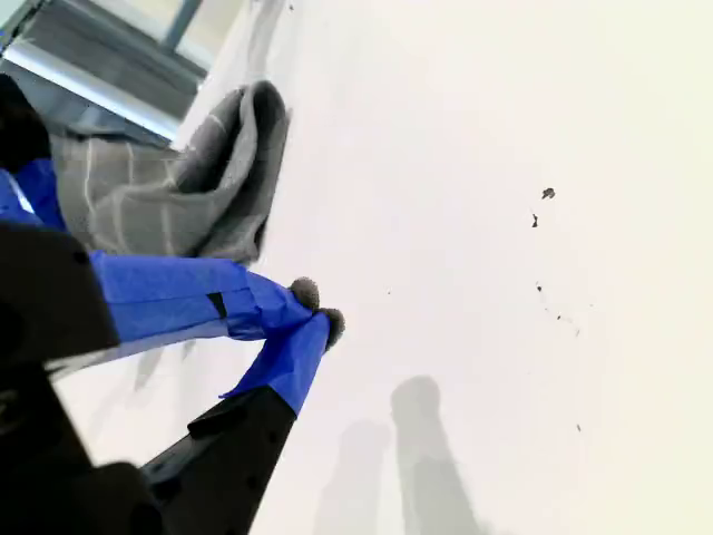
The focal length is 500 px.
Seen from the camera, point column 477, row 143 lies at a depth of 17 cm.
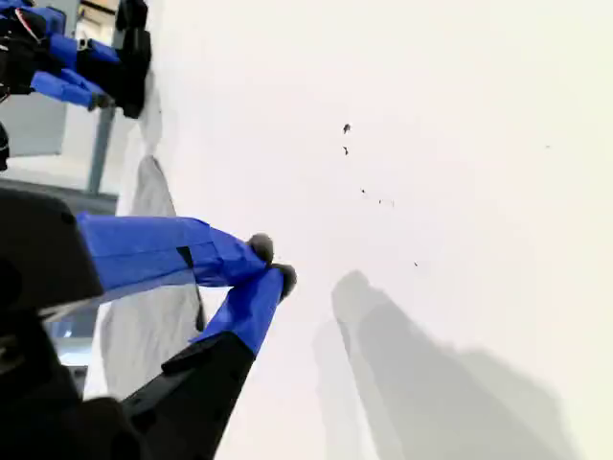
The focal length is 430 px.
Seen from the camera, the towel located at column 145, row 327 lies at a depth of 37 cm.
